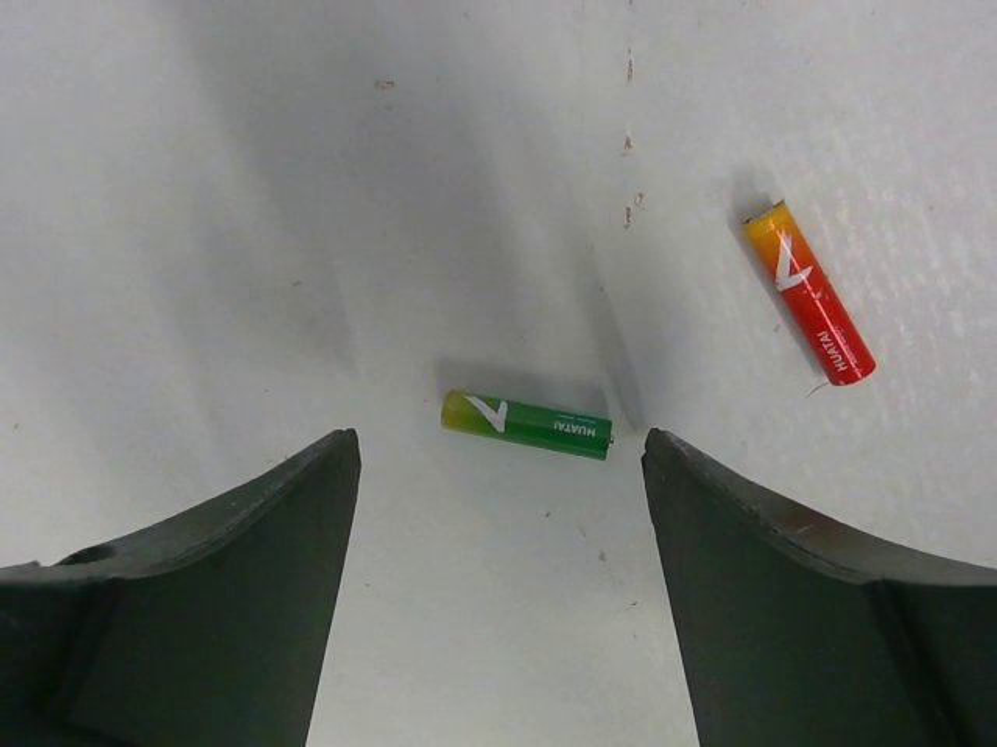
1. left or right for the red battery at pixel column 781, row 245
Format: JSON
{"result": "right"}
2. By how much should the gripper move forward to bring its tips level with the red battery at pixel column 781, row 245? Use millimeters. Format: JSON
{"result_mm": 22}
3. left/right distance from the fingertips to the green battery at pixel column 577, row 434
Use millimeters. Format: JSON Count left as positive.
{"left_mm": -19}
